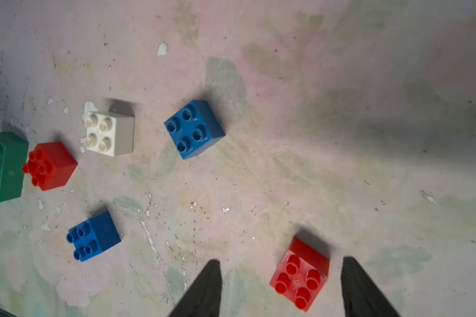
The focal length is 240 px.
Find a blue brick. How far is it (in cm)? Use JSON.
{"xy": [193, 127], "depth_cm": 18.0}
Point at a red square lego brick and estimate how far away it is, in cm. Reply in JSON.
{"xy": [301, 275], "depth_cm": 16.7}
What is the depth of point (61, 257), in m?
0.26
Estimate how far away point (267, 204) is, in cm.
18.9
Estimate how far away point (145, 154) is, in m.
0.22
